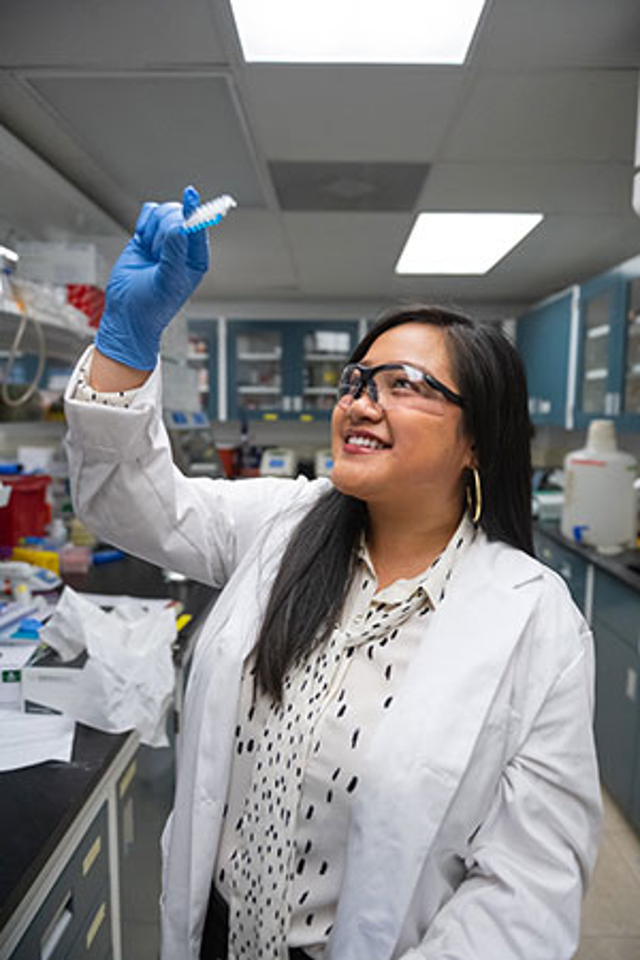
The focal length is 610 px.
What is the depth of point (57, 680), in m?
1.331
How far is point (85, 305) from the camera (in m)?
2.376
